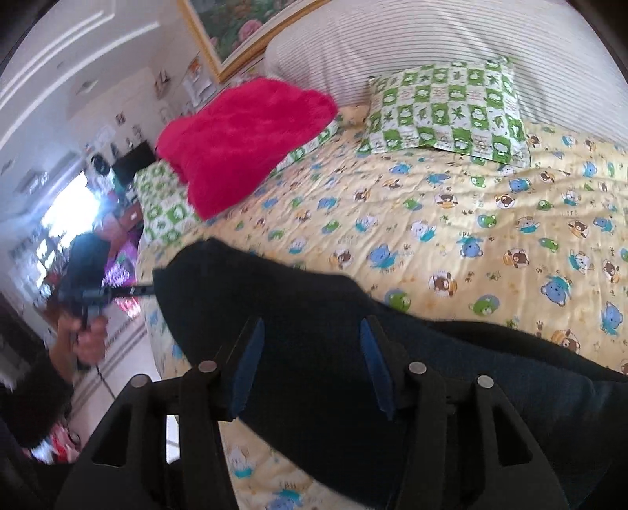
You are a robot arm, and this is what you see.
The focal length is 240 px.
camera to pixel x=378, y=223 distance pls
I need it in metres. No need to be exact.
0.30 meters
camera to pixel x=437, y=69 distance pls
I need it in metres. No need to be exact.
0.32 meters
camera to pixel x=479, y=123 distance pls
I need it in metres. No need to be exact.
0.28 meters
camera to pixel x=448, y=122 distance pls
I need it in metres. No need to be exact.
0.31 meters
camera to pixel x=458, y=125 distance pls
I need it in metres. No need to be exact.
0.30 meters
